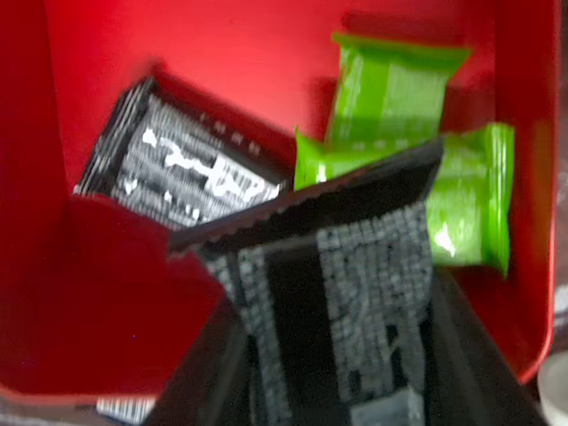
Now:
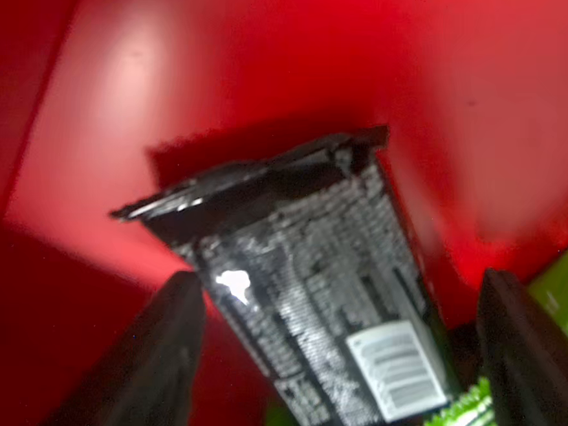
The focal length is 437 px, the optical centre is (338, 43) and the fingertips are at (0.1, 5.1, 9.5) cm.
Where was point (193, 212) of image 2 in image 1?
[110, 169]
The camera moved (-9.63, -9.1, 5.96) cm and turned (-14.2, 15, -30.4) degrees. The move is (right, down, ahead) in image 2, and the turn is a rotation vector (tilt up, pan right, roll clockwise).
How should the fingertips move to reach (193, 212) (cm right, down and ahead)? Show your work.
Match in image 1: (110, 169)
Lens distortion: small
Corrected for the turn = (110, 169) rotated by (14.2, -15, 30.4) degrees = (-68, -116)
Shift in y = -116 - 212 = -328 px
Pixels from centre = -116 - 43 = -159 px
Depth = (focal length * move down - pixels from centre * move ahead) / shift = (437 * (-9.1) - (-159) * 5.96) / (-328) = (-3976.7 - (-947.64)) / (-328) = -3029.06 / (-328) = 9.2 cm
Right of the camera ≈ -3.1 cm
Down from the camera ≈ 3.3 cm
From the fingertips = (right, down, depth) - fingertips = (-3.1, 3.3, 9.2) - (0.1, 5.1, 9.5) = (-3.2, -1.8, -0.3) cm
Between the fingers? maybe
